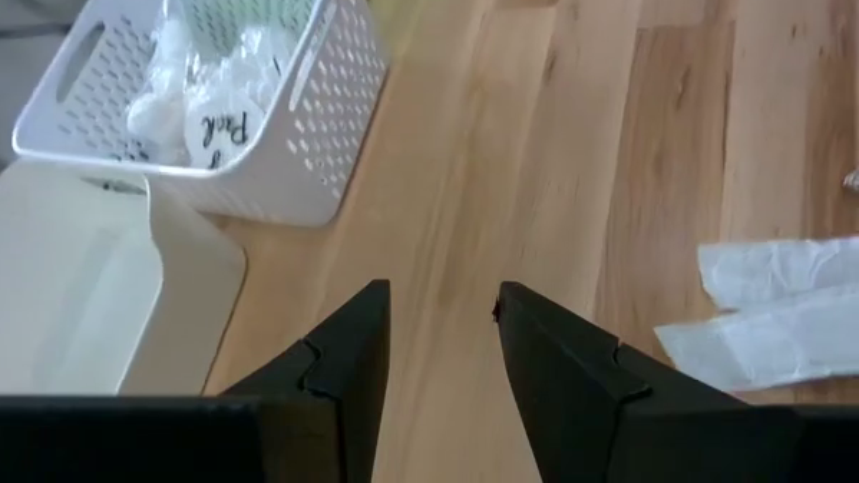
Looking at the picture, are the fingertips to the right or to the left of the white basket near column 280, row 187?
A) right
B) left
A
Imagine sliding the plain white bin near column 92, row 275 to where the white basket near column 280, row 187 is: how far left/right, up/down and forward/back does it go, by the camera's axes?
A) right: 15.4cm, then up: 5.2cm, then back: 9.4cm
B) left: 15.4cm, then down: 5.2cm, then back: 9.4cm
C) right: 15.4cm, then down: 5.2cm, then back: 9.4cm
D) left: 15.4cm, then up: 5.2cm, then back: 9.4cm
A
